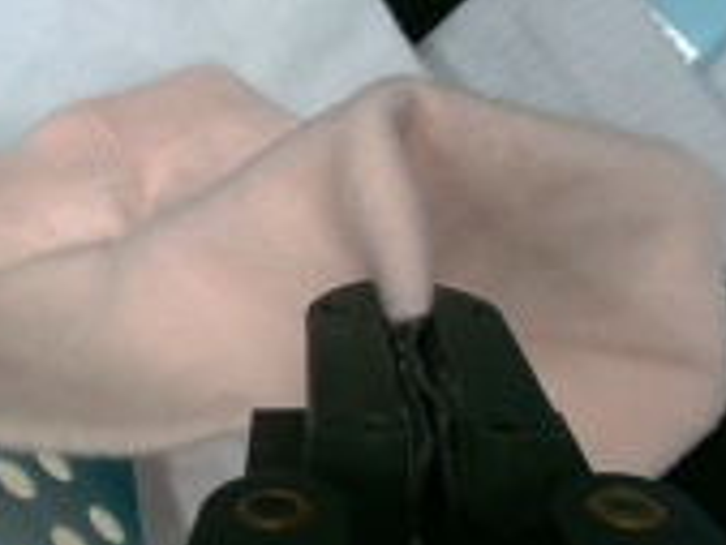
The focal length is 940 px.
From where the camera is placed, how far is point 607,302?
0.14 metres

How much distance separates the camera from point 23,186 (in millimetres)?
165

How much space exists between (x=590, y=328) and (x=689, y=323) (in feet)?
0.05

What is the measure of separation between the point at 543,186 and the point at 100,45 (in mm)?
97

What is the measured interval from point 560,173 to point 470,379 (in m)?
0.06

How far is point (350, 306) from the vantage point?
10.8cm

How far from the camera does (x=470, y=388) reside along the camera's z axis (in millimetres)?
85

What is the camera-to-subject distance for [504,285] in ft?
0.48

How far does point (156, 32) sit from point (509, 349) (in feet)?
0.39

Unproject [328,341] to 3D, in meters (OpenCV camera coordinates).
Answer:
(-0.004, 0.007, 0.095)

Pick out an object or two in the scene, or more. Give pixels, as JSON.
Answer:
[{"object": "pink sock", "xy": [156, 285]}]

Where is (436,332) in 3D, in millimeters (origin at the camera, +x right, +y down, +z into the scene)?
(8, 6, 99)

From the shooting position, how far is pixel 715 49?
185 mm

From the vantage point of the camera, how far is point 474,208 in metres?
0.14

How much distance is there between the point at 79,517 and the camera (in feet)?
0.53
